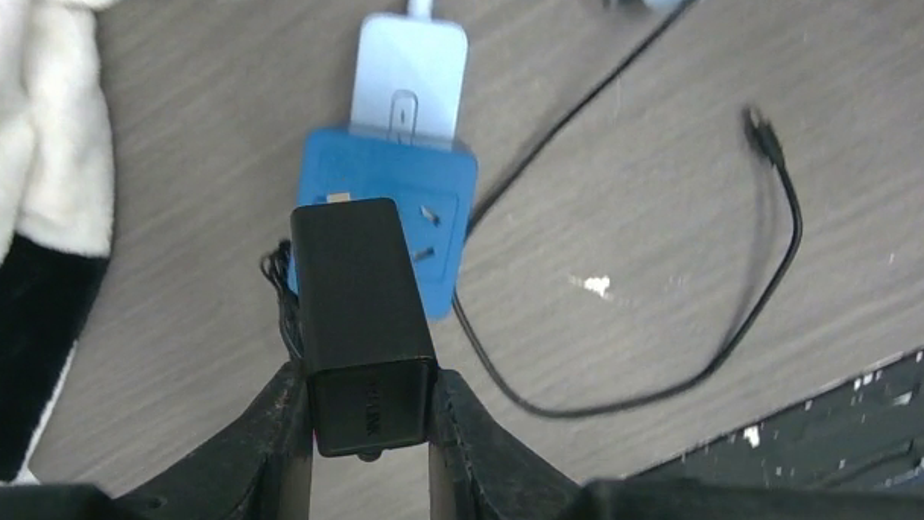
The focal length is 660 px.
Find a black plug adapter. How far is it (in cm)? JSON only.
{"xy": [367, 336], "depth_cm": 12.7}
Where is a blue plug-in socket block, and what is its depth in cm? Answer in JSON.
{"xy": [357, 168], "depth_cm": 22.0}
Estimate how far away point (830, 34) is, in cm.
27.1
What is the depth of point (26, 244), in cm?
31.1
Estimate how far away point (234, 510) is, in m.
0.07
